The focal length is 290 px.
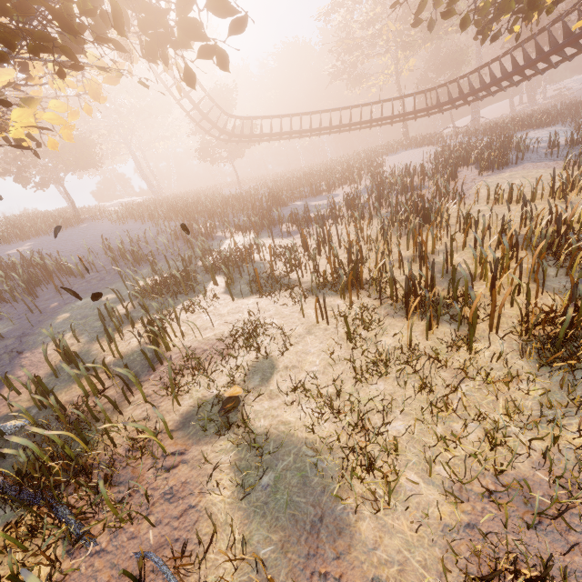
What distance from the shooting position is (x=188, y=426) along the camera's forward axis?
17.7ft

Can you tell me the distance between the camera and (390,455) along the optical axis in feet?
13.8

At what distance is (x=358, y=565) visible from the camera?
319 cm

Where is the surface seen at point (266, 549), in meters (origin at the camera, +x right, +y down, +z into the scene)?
(-0.29, 3.10, 3.49)

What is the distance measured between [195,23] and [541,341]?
315 inches

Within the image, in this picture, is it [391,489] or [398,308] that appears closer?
[391,489]

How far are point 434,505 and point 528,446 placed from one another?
140 centimetres

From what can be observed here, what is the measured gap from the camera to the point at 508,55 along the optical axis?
6212 cm

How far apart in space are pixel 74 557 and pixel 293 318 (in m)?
5.85

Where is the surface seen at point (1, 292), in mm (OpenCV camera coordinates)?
(-13468, 63, 13531)

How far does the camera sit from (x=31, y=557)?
12.8 ft

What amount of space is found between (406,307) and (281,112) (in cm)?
8758

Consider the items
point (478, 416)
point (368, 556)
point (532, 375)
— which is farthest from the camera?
point (532, 375)

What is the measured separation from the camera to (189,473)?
4.57 metres

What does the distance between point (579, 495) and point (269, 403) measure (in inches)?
168

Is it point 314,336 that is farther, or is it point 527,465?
point 314,336

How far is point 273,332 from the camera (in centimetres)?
721

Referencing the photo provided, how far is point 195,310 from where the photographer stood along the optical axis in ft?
30.7

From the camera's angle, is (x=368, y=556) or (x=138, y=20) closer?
(x=368, y=556)

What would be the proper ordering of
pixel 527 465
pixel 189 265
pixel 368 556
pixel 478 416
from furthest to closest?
1. pixel 189 265
2. pixel 478 416
3. pixel 527 465
4. pixel 368 556

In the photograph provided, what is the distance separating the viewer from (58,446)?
17.9 feet

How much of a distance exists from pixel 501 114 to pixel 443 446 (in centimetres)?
10164

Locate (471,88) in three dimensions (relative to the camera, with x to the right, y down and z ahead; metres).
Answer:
(13.35, -14.96, 21.52)
